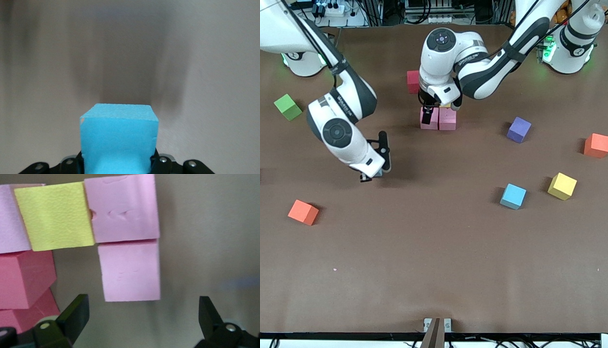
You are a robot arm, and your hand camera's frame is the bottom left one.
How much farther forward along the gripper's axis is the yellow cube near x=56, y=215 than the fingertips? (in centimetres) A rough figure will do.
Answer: 1
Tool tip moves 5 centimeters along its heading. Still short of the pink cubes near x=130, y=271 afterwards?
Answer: no
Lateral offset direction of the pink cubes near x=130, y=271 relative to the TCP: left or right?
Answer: left
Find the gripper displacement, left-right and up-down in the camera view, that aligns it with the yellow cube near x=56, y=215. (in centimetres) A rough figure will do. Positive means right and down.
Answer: (-8, -8)
